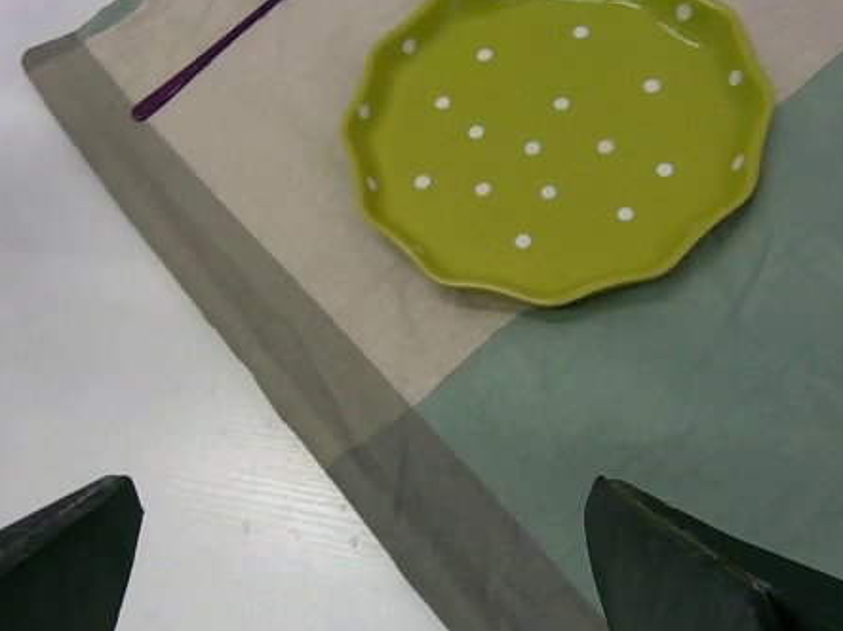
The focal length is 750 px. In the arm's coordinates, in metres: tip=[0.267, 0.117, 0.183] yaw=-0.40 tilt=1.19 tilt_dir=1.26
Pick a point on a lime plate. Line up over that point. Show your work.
Lime plate: pixel (564, 124)
Going straight down, the gripper lands at: (460, 568)
Error right in the image ≈ 0.062 m
Error up in the image ≈ 0.208 m
Image right, in the arm's axes = (cos(yaw), sin(yaw)) = (cos(-0.40), sin(-0.40)) = (0.921, -0.389)
Image up, in the arm's axes = (-sin(yaw), cos(yaw)) = (0.389, 0.921)
Move = error right · image right + error up · image up = 0.062 · (0.921, -0.389) + 0.208 · (0.389, 0.921) = (0.138, 0.167) m
Goal = tip + move = (0.267, 0.117) + (0.138, 0.167) = (0.405, 0.284) m
Length of the move = √(0.138² + 0.167²) = 0.217 m
Lined up to begin with (within 0.02 m)? 0.217 ≥ 0.02, so no
